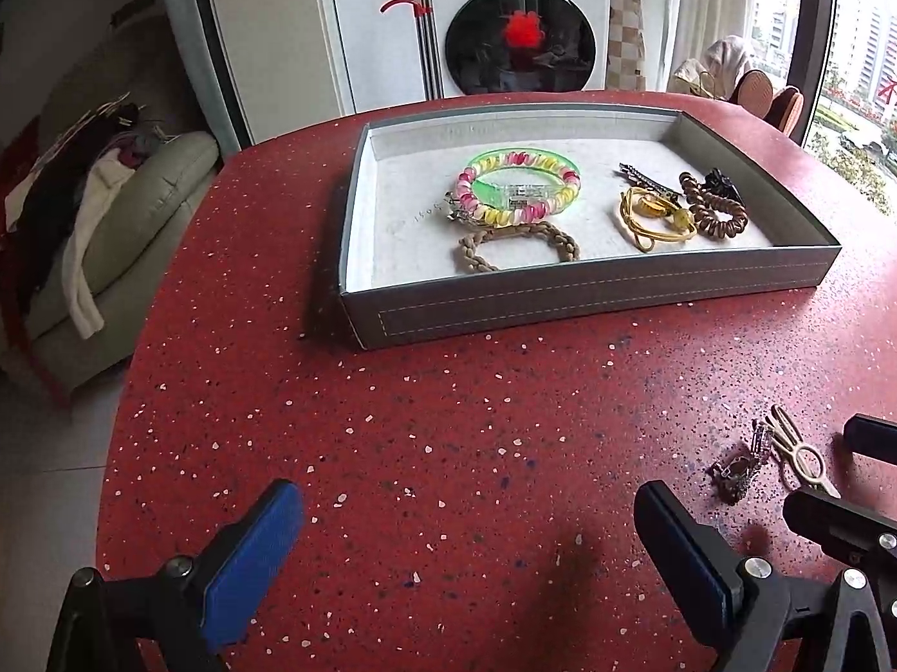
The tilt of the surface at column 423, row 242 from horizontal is 1°.
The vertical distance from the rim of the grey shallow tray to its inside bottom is 3.2 cm.
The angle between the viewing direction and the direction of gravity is 40°.
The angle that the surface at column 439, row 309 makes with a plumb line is 1°.
